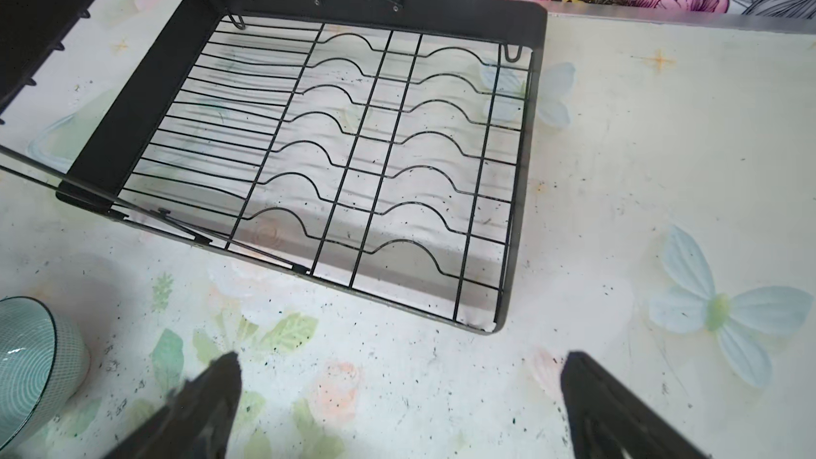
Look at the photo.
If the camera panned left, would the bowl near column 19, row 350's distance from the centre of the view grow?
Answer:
No.
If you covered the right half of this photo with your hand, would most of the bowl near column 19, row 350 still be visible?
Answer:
Yes.
